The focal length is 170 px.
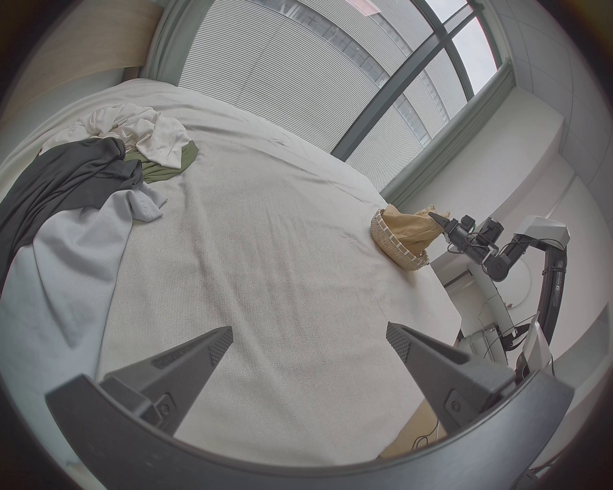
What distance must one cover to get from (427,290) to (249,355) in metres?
0.718

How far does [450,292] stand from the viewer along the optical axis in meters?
1.661

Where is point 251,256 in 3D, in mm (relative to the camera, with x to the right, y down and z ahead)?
(-82, 17, 244)

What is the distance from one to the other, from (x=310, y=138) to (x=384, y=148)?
69.8cm

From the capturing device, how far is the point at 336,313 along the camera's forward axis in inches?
10.50

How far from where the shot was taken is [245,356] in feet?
0.503

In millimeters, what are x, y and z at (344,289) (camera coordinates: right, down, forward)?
(77, 87, 314)

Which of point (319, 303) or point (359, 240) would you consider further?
point (359, 240)

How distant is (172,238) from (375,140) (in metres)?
1.602

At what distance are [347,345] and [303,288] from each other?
0.117 metres

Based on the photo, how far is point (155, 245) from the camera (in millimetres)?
166

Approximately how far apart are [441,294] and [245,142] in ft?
3.594

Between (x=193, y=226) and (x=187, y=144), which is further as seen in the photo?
(x=187, y=144)

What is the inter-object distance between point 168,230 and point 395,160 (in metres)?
1.867

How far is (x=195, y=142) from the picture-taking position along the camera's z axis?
0.327 meters

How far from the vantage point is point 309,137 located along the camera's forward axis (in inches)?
47.28

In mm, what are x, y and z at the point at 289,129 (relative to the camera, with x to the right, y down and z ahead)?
(-125, -883, 1096)

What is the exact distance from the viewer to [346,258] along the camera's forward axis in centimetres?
38.1

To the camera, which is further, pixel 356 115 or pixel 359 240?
pixel 356 115

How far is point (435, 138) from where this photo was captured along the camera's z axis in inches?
48.35

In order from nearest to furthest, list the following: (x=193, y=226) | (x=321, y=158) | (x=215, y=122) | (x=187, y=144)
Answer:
(x=193, y=226)
(x=187, y=144)
(x=215, y=122)
(x=321, y=158)

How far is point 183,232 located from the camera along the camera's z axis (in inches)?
7.88

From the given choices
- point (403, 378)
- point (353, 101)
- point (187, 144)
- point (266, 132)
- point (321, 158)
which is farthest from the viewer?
point (353, 101)
